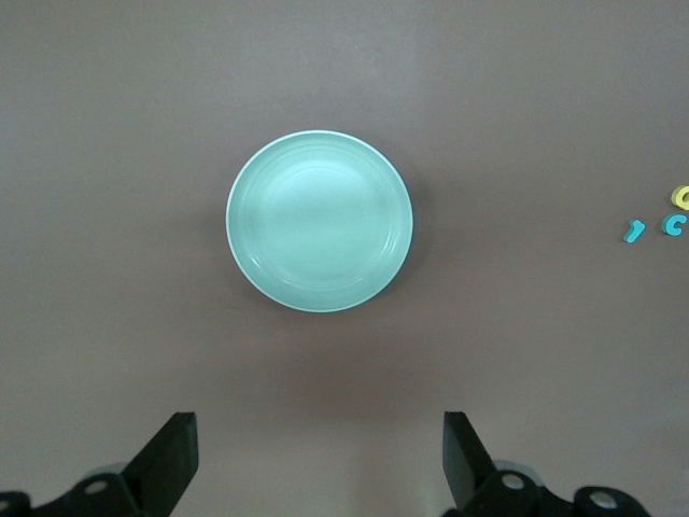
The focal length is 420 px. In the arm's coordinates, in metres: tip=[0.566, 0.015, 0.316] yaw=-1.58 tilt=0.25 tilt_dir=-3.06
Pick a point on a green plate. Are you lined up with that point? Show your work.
Green plate: pixel (318, 220)
Spot straight below the gripper: (330, 223)
Gap right in the picture ~ -0.014 m
Gap up in the picture ~ 0.004 m
Picture right, in the arm's axes = (cos(yaw), sin(yaw)) = (cos(-1.58), sin(-1.58)) = (-0.009, -1.000)
Picture up, in the arm's axes = (-sin(yaw), cos(yaw)) = (1.000, -0.009)
Move = gap right * picture right + gap up * picture up = -0.014 * (-0.009, -1.000) + 0.004 * (1.000, -0.009) = (0.004, 0.014) m
New position = tip + move = (0.566, 0.015) + (0.004, 0.014) = (0.570, 0.029) m
Length of the move = sqrt(0.004**2 + 0.014**2) = 0.015 m
Lined up (within 0.02 m)? 0.015 < 0.02, so yes
